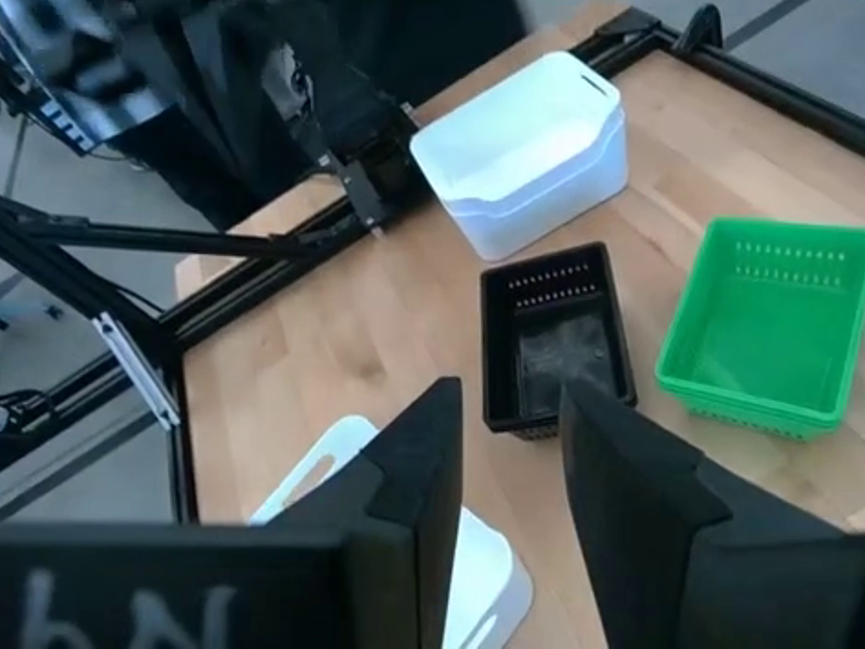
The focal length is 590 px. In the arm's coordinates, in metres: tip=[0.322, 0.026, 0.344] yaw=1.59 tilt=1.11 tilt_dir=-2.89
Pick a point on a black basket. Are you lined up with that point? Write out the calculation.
Black basket: at (556, 339)
Where the gripper would land if it went straight down: below the picture
Gap right in the picture ≈ -0.061 m
Gap up in the picture ≈ 0.272 m
Picture right, in the arm's axes = (cos(yaw), sin(yaw)) = (cos(1.59), sin(1.59)) = (-0.019, 1.000)
Picture up, in the arm's axes = (-sin(yaw), cos(yaw)) = (-1.000, -0.019)
Move = gap right * picture right + gap up * picture up = -0.061 * (-0.019, 1.000) + 0.272 * (-1.000, -0.019) = (-0.271, -0.066) m
Goal = tip + move = (0.322, 0.026) + (-0.271, -0.066) = (0.051, -0.040) m
Length of the move = sqrt((-0.271)^2 + (-0.066)^2) = 0.279 m
Lined up (within 0.02 m)? 0.279 >= 0.02, so no
